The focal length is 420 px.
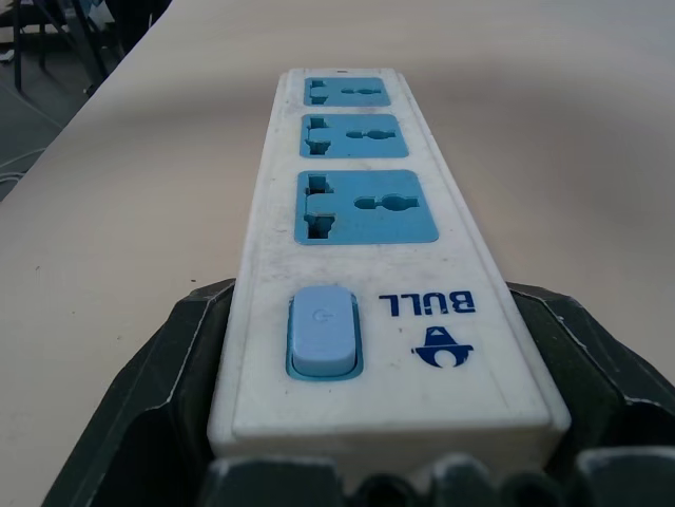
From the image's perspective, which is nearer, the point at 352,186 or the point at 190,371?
the point at 190,371

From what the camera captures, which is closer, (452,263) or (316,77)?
(452,263)

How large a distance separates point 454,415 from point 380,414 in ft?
0.036

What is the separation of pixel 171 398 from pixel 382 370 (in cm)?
3.2

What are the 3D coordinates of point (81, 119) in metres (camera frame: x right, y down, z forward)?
(-0.155, -0.082, 0.254)

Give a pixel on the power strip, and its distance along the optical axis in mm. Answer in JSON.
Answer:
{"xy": [359, 264], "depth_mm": 85}

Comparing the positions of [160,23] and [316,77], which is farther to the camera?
[160,23]

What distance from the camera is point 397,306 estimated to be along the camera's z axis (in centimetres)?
7.6

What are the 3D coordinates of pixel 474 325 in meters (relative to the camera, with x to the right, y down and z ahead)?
(0.025, 0.013, 0.072)

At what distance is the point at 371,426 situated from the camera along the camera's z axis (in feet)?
0.201

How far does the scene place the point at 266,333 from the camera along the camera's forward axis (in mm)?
72

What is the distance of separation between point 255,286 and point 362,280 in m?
0.021

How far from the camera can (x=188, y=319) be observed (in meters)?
0.073

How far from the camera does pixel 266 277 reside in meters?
0.082

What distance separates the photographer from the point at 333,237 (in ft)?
0.302

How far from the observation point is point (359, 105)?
15.2 cm

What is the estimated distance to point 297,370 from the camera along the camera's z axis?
66 mm
